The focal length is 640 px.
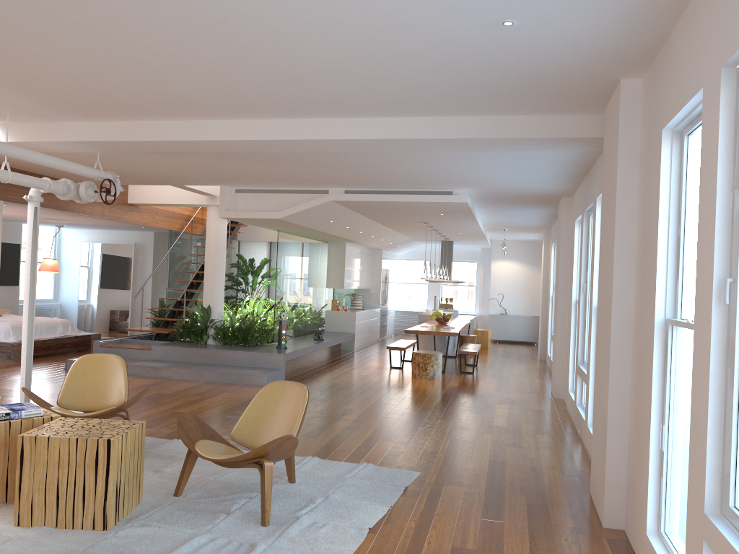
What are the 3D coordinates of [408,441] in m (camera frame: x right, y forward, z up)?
(0.36, 5.92, -1.53)

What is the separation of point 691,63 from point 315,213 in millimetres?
6628

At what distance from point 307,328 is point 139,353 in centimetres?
361

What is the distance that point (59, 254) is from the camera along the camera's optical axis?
14421mm

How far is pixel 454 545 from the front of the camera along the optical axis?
3.61 m

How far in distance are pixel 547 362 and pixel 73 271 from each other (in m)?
10.4

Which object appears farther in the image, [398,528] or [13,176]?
[13,176]

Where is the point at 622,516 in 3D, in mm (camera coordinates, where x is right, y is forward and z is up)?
(1564, 3956, -1479)

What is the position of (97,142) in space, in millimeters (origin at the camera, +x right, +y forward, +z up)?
(-2465, 5807, 1221)

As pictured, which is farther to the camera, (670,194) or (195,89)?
(195,89)

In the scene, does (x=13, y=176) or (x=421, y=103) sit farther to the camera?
(x=13, y=176)

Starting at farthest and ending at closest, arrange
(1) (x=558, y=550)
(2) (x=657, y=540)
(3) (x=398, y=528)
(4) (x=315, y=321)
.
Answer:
(4) (x=315, y=321) → (3) (x=398, y=528) → (1) (x=558, y=550) → (2) (x=657, y=540)

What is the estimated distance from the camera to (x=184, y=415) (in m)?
4.29

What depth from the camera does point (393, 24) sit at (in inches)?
130

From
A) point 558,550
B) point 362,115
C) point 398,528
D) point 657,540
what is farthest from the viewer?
point 362,115

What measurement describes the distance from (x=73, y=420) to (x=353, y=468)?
6.79 feet

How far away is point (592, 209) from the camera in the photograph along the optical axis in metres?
6.72

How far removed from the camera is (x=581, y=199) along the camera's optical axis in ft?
24.2

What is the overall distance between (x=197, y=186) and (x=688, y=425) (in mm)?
7847

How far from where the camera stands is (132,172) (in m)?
8.03

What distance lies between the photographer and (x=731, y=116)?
2405 millimetres

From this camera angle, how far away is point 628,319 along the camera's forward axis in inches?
156

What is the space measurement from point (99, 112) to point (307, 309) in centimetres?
734
